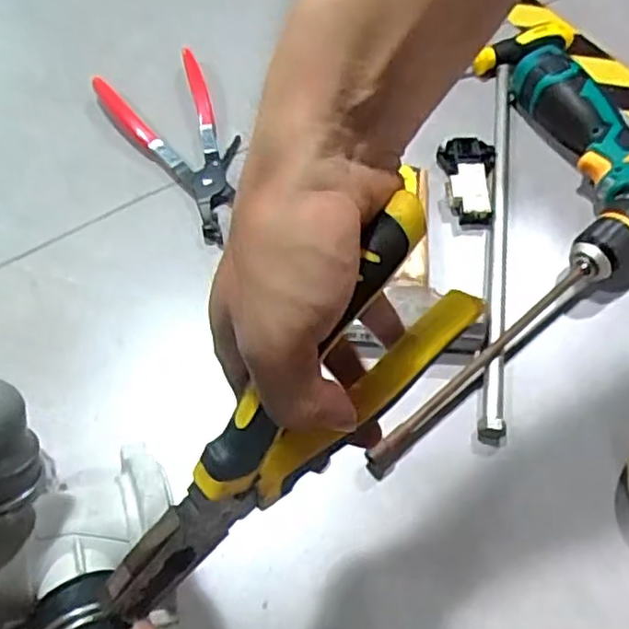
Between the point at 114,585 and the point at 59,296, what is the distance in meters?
0.329

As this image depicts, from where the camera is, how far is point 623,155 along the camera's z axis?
0.546 metres

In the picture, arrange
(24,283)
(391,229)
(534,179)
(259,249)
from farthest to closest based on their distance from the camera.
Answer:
(534,179) > (24,283) > (391,229) > (259,249)

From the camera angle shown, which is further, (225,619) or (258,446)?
(225,619)

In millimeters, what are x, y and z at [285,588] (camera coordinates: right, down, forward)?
(-18, 171, 421)

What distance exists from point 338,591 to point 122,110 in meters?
0.441

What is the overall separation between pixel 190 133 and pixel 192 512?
0.418 m

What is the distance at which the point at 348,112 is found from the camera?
0.207 m

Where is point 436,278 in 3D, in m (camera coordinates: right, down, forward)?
(0.102, -0.030, 0.568)

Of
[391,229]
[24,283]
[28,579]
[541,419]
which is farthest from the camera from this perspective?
[24,283]

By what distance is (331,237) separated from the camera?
20.3 centimetres

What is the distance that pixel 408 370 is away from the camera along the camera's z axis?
0.938 ft

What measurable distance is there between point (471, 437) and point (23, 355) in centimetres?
34.0

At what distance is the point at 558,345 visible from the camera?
507mm

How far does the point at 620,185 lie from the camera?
0.535 meters

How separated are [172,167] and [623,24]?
1.507 ft

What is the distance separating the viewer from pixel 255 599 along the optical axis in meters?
0.419

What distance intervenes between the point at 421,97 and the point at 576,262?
0.338m

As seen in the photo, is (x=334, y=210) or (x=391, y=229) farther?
(x=391, y=229)

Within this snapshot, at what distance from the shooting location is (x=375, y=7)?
0.656 feet

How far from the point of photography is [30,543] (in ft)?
0.950

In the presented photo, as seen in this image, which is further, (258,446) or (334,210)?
(258,446)

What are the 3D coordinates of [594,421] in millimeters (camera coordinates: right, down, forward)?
(200, 76, 481)
